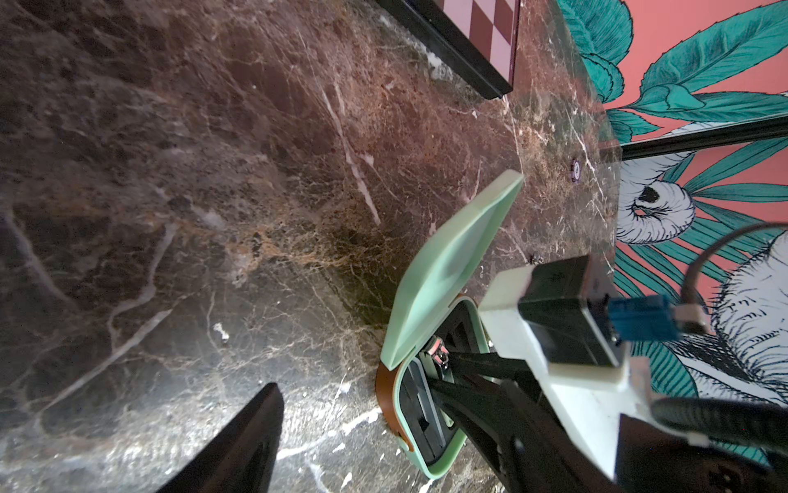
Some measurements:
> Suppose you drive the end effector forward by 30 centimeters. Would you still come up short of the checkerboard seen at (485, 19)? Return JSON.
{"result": false}
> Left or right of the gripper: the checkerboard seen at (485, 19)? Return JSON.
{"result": "right"}
